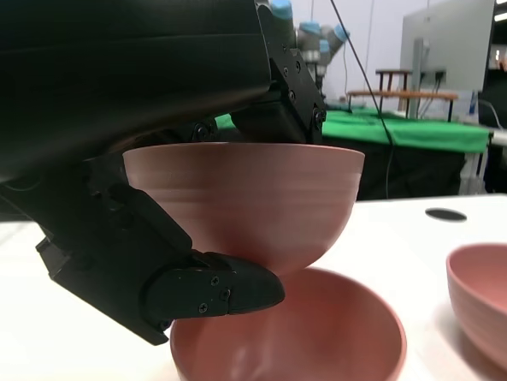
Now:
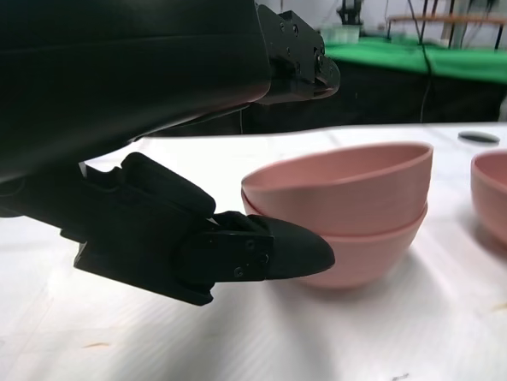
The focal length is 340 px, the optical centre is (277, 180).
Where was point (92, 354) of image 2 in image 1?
out of view
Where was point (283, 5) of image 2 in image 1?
hidden
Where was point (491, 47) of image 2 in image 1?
[444, 119]
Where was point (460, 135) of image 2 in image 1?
[426, 211]
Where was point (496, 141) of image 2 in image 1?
[463, 218]
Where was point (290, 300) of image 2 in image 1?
out of view
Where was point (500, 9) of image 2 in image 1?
[448, 85]
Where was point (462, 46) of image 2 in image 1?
[418, 118]
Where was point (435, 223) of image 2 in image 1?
[416, 333]
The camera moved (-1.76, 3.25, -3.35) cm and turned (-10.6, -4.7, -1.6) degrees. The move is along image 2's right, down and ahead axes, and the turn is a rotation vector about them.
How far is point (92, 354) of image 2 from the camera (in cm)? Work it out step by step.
Match in image 1: out of view, so can't triangulate
Estimated depth ≈ 17.2 cm
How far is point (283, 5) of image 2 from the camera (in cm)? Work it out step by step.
Match in image 1: hidden, so can't triangulate
Estimated depth ≈ 167.3 cm
